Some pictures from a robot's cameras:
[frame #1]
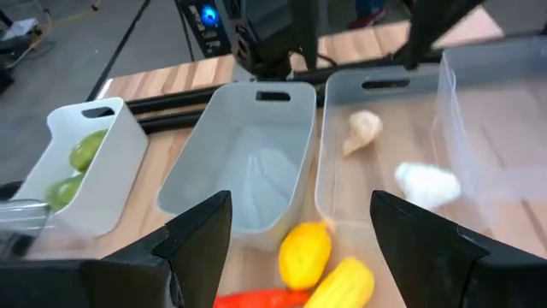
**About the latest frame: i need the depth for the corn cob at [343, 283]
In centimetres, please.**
24

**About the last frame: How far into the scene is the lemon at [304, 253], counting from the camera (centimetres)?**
26

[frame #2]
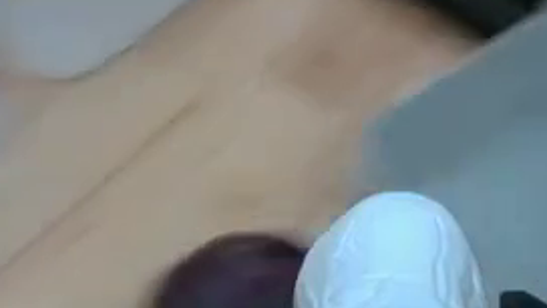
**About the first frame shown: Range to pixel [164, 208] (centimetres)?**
28

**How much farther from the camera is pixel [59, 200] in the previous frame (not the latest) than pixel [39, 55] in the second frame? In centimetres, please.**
8

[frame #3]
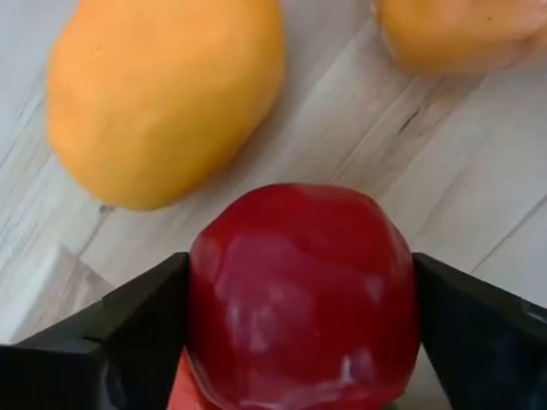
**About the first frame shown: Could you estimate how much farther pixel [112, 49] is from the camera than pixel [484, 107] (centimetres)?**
219

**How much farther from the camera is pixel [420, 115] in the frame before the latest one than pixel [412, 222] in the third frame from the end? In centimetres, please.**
13

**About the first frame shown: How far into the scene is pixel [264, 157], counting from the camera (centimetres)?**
39

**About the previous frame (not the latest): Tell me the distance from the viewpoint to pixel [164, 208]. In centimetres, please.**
25

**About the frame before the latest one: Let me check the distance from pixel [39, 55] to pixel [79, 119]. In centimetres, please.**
3

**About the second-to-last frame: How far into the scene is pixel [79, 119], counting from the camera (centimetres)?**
27

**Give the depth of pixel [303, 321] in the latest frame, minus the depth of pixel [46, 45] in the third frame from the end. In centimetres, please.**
-292

